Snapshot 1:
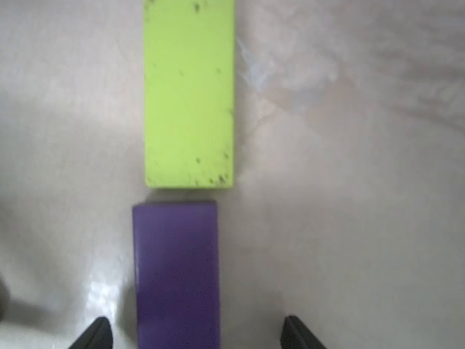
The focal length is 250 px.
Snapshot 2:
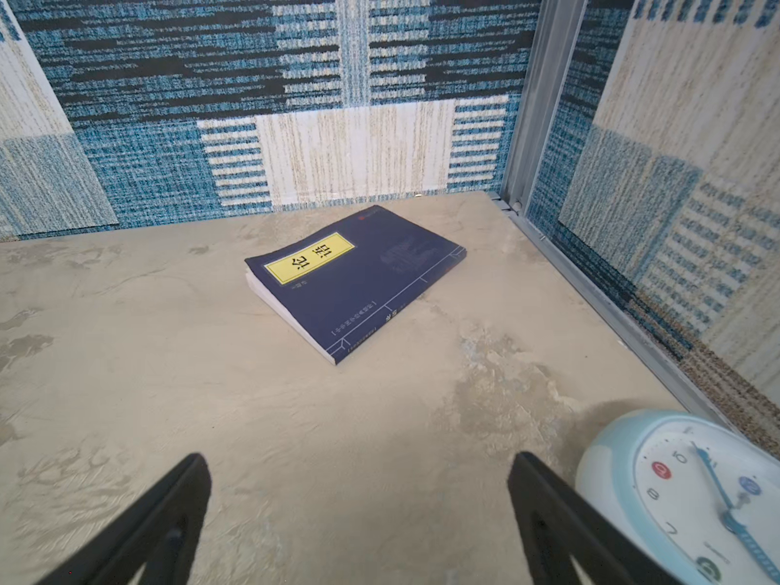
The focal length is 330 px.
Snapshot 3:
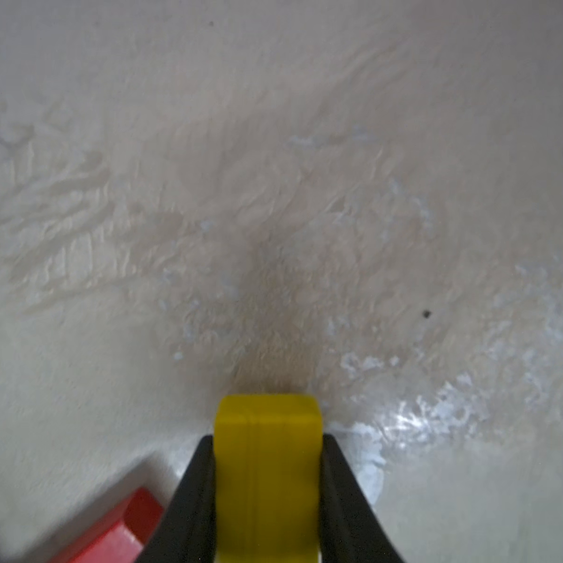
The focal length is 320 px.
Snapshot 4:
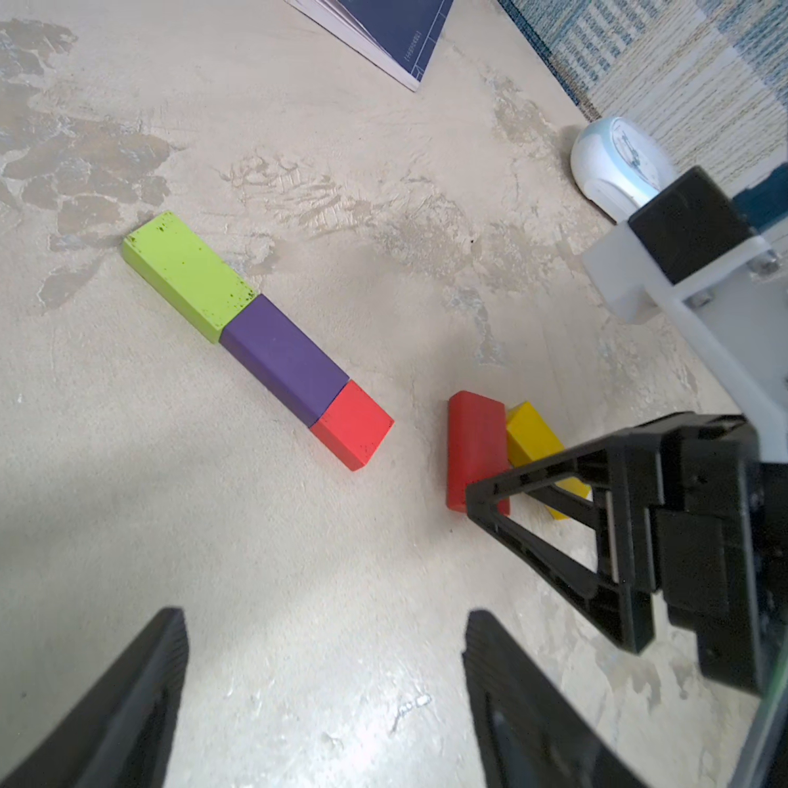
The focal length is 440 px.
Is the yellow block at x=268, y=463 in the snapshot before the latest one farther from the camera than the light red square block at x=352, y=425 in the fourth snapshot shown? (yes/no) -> No.
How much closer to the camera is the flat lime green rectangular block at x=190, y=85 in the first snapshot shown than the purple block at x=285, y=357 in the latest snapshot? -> 133 millimetres.
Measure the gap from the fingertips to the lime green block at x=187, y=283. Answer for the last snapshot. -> 168 millimetres.
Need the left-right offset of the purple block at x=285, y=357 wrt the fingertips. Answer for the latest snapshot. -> 24 millimetres left.
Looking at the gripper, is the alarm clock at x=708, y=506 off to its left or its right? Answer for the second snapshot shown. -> Right.
